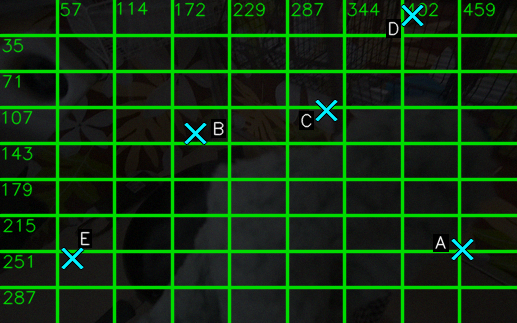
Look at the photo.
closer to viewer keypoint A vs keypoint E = keypoint A
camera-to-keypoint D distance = 33.8 cm
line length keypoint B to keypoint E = 44.4 cm
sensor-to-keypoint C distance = 53.9 cm
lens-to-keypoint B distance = 81.6 cm
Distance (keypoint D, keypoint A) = 40.1 cm
